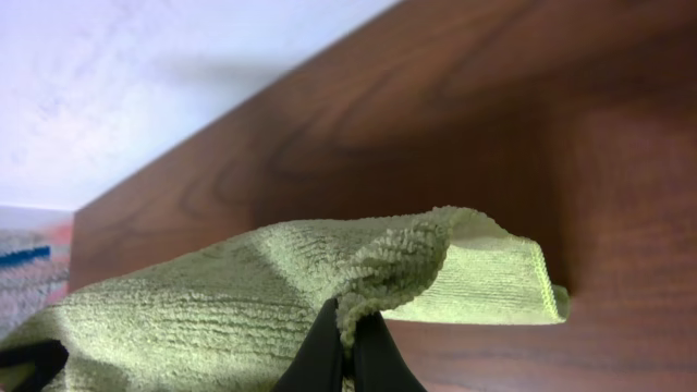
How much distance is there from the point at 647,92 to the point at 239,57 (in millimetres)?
364

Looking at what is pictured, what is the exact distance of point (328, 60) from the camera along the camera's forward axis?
14.52 inches

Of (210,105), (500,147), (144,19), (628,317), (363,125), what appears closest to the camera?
(628,317)

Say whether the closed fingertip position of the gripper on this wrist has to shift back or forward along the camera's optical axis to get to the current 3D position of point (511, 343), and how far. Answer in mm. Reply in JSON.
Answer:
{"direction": "forward", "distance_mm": 132}

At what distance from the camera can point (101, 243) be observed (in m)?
0.69

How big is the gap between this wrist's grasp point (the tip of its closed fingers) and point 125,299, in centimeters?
15.1

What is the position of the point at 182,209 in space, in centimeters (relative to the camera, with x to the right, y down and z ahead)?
(-23.6, 2.2, 51.1)

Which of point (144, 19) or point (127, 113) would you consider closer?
point (144, 19)

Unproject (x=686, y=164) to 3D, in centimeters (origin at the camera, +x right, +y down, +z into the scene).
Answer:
(18.3, -1.6, 18.8)

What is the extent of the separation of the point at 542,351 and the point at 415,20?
0.27 metres

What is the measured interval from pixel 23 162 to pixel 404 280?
82.1cm

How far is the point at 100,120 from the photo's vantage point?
51.3 cm

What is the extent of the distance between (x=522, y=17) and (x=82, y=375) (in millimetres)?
372

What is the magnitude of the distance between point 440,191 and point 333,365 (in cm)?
22.7

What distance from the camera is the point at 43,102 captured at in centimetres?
47.5

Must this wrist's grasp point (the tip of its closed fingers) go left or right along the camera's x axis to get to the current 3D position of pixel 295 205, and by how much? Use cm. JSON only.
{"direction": "left", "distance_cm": 5.1}

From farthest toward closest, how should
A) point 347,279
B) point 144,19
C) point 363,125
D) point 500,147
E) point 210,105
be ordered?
point 210,105
point 144,19
point 363,125
point 500,147
point 347,279

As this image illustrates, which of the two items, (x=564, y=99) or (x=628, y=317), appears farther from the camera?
(x=564, y=99)

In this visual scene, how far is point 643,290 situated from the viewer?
0.19 meters

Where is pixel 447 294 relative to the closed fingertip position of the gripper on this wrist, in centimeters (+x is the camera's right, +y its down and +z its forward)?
(6.1, 2.5, 11.6)

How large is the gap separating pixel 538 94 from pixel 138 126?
531 mm

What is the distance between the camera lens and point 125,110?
0.49 metres

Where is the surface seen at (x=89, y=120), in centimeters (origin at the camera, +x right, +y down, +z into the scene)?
(-37.4, -10.9, 51.3)

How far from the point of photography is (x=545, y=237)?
224mm

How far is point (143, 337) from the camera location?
18.3 cm

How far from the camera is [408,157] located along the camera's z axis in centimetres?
29.3

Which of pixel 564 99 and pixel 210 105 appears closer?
pixel 564 99
